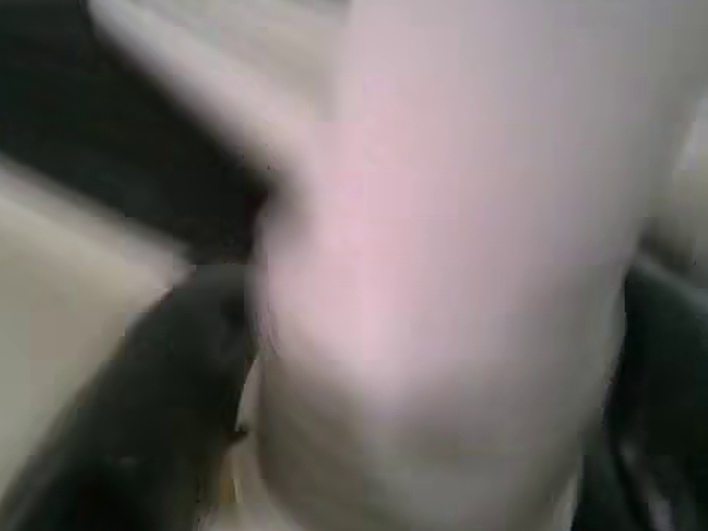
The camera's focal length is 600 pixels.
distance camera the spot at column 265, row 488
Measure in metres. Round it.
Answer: about 0.08 metres
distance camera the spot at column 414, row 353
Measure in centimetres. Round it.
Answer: about 6 centimetres
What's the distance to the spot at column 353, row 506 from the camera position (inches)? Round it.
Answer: about 3 inches
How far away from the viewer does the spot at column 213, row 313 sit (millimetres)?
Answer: about 72 millimetres
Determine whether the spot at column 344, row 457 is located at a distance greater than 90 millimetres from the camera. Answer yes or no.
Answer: no
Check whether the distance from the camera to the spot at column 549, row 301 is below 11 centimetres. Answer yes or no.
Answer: yes
